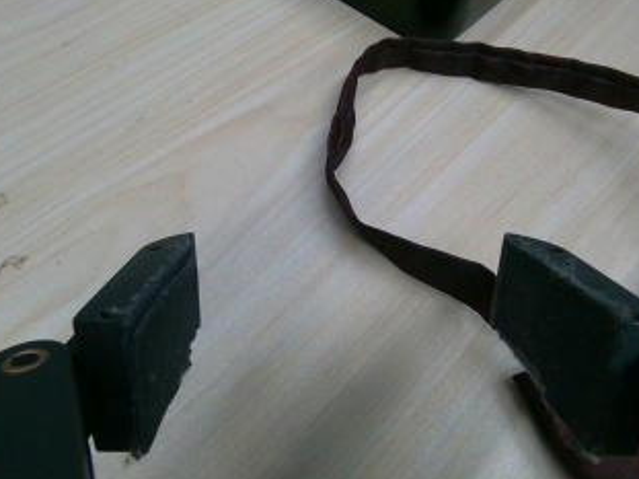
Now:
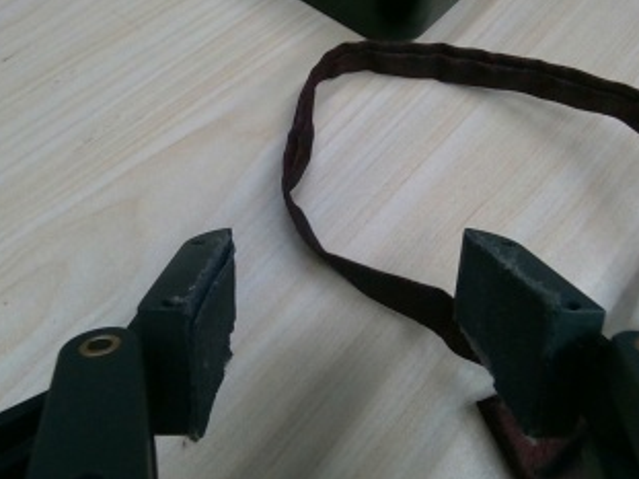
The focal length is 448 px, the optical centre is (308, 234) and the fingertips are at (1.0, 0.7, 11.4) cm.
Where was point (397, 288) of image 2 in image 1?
[436, 265]
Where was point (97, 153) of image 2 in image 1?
[148, 131]
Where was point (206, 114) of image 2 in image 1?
[252, 100]
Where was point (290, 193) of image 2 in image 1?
[334, 174]
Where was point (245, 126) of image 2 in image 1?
[289, 112]
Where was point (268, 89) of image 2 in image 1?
[311, 80]
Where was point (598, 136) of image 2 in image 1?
[631, 135]
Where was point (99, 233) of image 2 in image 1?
[149, 203]
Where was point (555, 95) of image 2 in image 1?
[589, 93]
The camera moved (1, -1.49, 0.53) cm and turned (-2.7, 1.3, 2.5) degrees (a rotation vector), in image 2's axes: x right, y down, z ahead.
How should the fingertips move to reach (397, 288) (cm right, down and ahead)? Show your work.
Match in image 1: (436, 265)
Lens distortion: small
With the camera's turn undone = (436, 265) rotated by (2.7, -1.3, -2.5) degrees = (426, 238)
Disparity in y = 238 - 288 = -50 px
Pixels from centre = 238 - 234 = 4 px
Depth = (focal length * move down - pixels from centre * move ahead) / disparity = (448 * (-1.49) - 4 * 0.53) / (-50) = (-667.52 - 2.12) / (-50) = -669.64 / (-50) = 13.4 cm
Right of the camera = (x - centre x) * depth / focal length = (397 - 308) * 13.4 / 448 = 2.7 cm
Down from the camera = (y - centre y) * depth / focal length = (288 - 234) * 13.4 / 448 = 1.6 cm
From the fingertips = (right, down, depth) - fingertips = (2.7, 1.6, 13.4) - (1.0, 0.7, 11.4) = (1.7, 0.9, 2.0) cm
If I closed now, would that point be between the fingertips? no
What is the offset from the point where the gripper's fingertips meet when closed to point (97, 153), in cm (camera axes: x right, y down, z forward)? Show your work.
Match in image 1: (148, 131)
Lens distortion: small
With the camera's turn undone = (148, 131) rotated by (2.7, -1.3, -2.5) degrees = (130, 115)
Disparity in y = 115 - 153 = -38 px
Pixels from centre = 115 - 234 = -119 px
Depth = (focal length * move down - pixels from centre * move ahead) / disparity = (448 * (-1.49) - (-119) * 0.53) / (-38) = (-667.52 - (-63.07)) / (-38) = -604.45 / (-38) = 15.9 cm
Right of the camera = (x - centre x) * depth / focal length = (97 - 308) * 15.9 / 448 = -7.5 cm
Down from the camera = (y - centre y) * depth / focal length = (153 - 234) * 15.9 / 448 = -2.9 cm
From the fingertips = (right, down, depth) - fingertips = (-7.5, -2.9, 15.9) - (1.0, 0.7, 11.4) = (-8.5, -3.6, 4.5) cm
If I closed now, would that point be between the fingertips? no
